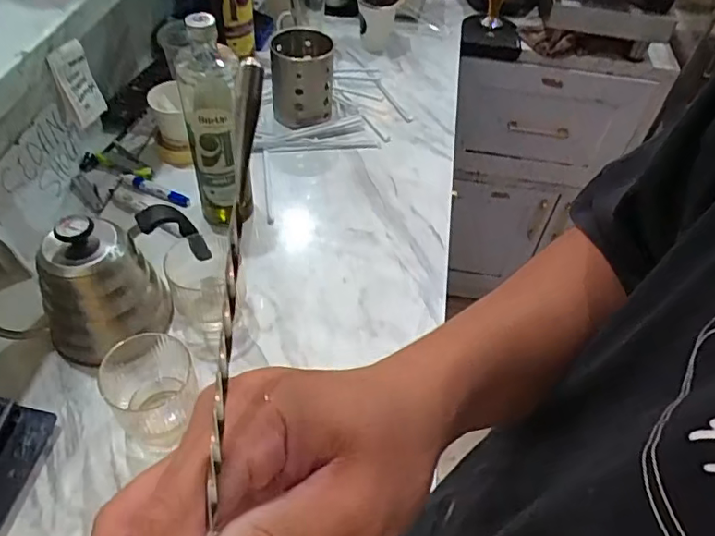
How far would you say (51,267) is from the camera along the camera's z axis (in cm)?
55.1

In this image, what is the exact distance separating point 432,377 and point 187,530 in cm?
11.4

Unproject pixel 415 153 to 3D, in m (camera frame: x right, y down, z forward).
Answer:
(0.092, -0.182, 0.892)

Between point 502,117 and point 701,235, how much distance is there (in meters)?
0.983

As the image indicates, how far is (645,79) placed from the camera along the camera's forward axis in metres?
1.193

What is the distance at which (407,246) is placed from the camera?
77.1cm

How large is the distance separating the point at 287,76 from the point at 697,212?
68.9 centimetres

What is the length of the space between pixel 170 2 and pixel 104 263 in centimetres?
51.2

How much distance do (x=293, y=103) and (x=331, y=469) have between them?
2.593 feet

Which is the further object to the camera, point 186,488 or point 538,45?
point 538,45

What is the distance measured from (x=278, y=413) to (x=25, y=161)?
0.711m

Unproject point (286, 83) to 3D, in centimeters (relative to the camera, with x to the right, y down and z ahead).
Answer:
(-11.0, -28.7, 87.0)

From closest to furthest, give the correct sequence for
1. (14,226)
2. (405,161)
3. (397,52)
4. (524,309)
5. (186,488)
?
(186,488), (524,309), (14,226), (405,161), (397,52)

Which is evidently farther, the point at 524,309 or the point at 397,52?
the point at 397,52

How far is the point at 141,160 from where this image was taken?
865mm

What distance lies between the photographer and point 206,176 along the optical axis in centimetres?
70.9

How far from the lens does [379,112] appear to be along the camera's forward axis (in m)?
0.981

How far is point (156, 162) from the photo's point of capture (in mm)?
868

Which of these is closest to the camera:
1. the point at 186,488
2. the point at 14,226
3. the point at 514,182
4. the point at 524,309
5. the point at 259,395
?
the point at 186,488

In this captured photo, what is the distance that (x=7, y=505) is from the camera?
0.515 m

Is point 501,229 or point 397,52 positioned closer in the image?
point 397,52

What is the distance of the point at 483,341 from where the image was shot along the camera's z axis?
26.2cm

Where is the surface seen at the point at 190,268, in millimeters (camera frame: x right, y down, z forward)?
(-203, 1, 681)
